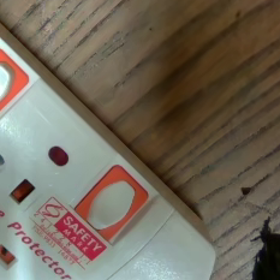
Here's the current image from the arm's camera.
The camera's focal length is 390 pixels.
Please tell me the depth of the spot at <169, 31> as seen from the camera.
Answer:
136 mm
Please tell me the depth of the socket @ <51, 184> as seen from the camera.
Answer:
124 mm
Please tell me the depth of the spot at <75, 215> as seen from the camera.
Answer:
126 mm
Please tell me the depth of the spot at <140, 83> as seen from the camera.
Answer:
141 mm
